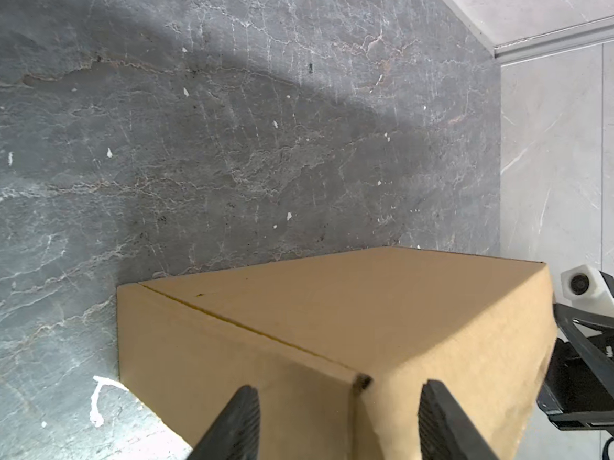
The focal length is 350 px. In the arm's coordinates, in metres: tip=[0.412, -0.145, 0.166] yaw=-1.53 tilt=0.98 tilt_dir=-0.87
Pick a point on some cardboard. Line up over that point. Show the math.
Cardboard: pixel (311, 328)
Going straight down, the gripper lands at: (337, 409)
Offset right in the picture ≈ 0.020 m (measured in the arm's xy plane; from this camera angle, the point appears left of the landing spot)
Offset up in the picture ≈ 0.011 m
Picture right, in the arm's axes = (cos(yaw), sin(yaw)) = (cos(-1.53), sin(-1.53)) = (0.041, -0.999)
Picture up, in the arm's axes = (-sin(yaw), cos(yaw)) = (0.999, 0.041)
Move = offset right × picture right + offset up × picture up = 0.020 × (0.041, -0.999) + 0.011 × (0.999, 0.041) = (0.012, -0.020) m
Target = tip + move = (0.412, -0.145) + (0.012, -0.020) = (0.424, -0.165) m
Length of the move = √(0.012² + (-0.020)²) = 0.023 m
Lined up to begin with (within 0.02 m)? 0.023 ≥ 0.02, so no
